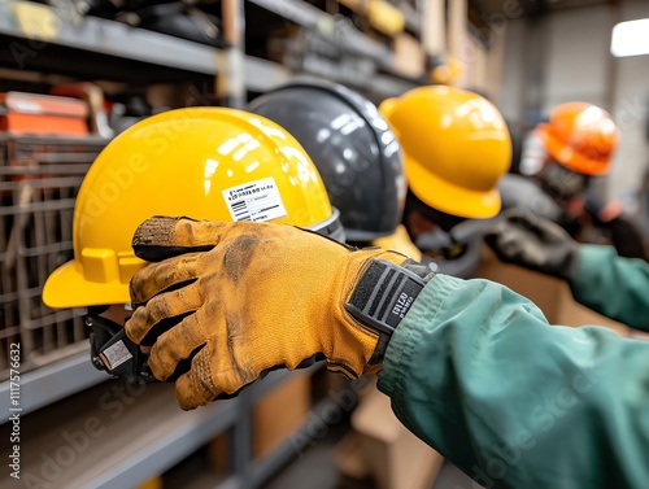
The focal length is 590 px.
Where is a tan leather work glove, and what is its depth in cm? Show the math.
Pixel: (256, 302)
Opposite edges: (134, 302), (412, 300)
Size in pixels = √((412 - 134)² + (302 - 300)²) = 278 px
Physical size ≈ 21.5 cm
Depth = focal length · physical size / size in pixels = 590 · 21.5 / 278 = 45.6 cm
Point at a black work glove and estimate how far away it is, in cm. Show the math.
Pixel: (534, 244)
Opposite edges: (492, 227), (576, 262)
Size in pixels = √((576 - 492)² + (262 - 227)²) = 91 px
Physical size ≈ 15.8 cm
Depth = focal length · physical size / size in pixels = 590 · 15.8 / 91 = 102.4 cm
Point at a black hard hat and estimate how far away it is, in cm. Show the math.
Pixel: (344, 152)
Opposite edges: (293, 83), (396, 226)
Size in pixels = √((396 - 293)² + (226 - 83)²) = 176 px
Physical size ≈ 19.9 cm
Depth = focal length · physical size / size in pixels = 590 · 19.9 / 176 = 66.7 cm
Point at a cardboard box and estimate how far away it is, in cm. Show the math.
Pixel: (281, 414)
Opposite edges: (253, 455), (308, 374)
Size in pixels = √((308 - 253)² + (455 - 374)²) = 98 px
Physical size ≈ 17.7 cm
Depth = focal length · physical size / size in pixels = 590 · 17.7 / 98 = 106.6 cm
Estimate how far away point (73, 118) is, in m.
0.69
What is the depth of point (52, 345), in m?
0.66
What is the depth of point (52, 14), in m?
0.59
